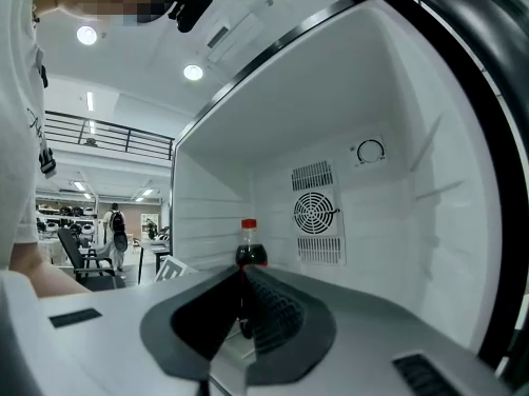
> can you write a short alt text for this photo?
a gripper reaches toward a red-capped bottle of dark liquid inside a white fridge-like compartment.
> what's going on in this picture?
a dark two-fingered gripper is in front of a bottle inside an open white compartment with a fan vent on its back wall, with an office-like room and a person standing in the background.
> Looking at this photo, what's the depth of the fan vent located at (314, 212), in inches?
Roughly 12.0 inches
> What's the actual width across the fan vent located at (314, 212), in inches?
Roughly 3.3 inches
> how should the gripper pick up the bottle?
close gently around the sides of its body and keep it upright while lifting it clear of the compartment walls.
